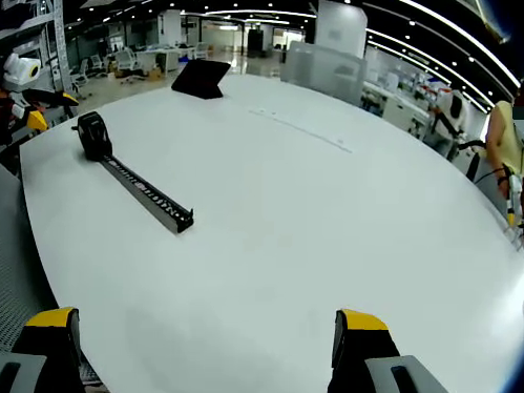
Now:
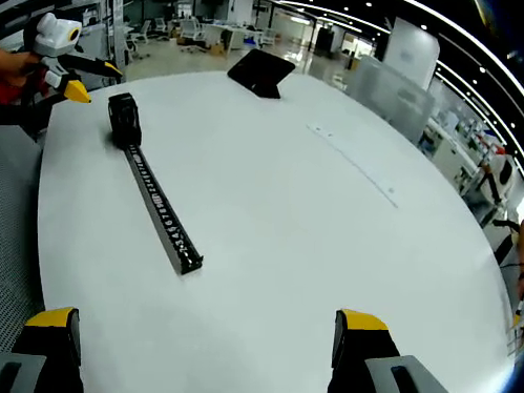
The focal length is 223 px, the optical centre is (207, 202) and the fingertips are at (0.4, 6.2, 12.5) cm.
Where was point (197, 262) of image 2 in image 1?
[188, 217]
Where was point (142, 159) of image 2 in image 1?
[117, 162]
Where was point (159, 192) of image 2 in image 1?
[140, 180]
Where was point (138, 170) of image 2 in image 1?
[116, 171]
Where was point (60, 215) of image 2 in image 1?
[53, 219]
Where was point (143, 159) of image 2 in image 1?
[118, 162]
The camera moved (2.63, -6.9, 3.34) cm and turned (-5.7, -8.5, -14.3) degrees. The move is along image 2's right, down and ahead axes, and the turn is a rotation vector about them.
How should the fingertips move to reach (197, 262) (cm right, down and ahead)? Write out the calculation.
Same point in image 1: (188, 217)
Lens distortion: small
With the camera's turn undone = (188, 217) rotated by (5.7, 8.5, 14.3) degrees = (220, 194)
Shift in y = 194 - 262 = -68 px
Pixels from centre = 194 - 202 = -8 px
Depth = (focal length · move down - pixels from centre · move ahead) / shift = (223 · (-6.9) - (-8) · 3.34) / (-68) = (-1538.7 - (-26.72)) / (-68) = -1511.98 / (-68) = 22.2 cm
Right of the camera = (x - centre x) · depth / focal length = (197 - 207) · 22.2 / 223 = -1.0 cm
Down from the camera = (y - centre y) · depth / focal length = (262 - 202) · 22.2 / 223 = 6.0 cm
Offset = (right, down, depth) - fingertips = (-1.0, 6.0, 22.2) - (0.4, 6.2, 12.5) = (-1.4, -0.2, 9.7) cm
Between the fingers? no
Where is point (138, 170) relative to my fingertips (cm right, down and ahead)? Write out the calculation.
Same point in image 1: (116, 171)
Lens distortion: too large to triangulate
Depth by eye ≈ 31.4 cm
Right of the camera ≈ -10.2 cm
Down from the camera ≈ -4.7 cm
Offset = (right, down, depth) - fingertips = (-10.2, -4.7, 31.4) - (0.4, 6.2, 12.5) = (-10.6, -10.9, 18.9) cm
Between the fingers? no
